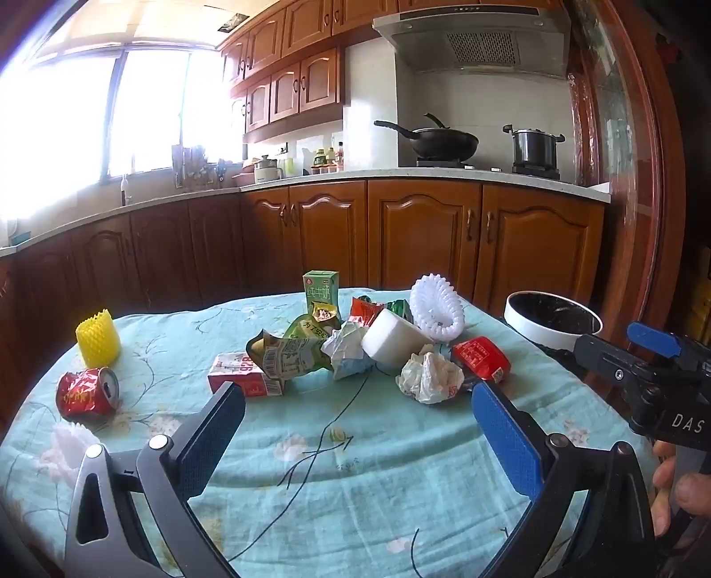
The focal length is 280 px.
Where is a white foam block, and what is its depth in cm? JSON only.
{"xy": [393, 340], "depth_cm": 33.0}
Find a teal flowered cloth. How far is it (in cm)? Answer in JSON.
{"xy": [356, 467], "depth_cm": 21.8}
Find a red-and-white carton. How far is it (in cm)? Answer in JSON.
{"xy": [245, 378], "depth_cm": 29.7}
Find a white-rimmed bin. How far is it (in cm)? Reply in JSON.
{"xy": [553, 318], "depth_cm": 51.6}
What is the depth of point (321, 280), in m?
0.462
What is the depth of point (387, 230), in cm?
112.6
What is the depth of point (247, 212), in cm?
158.3
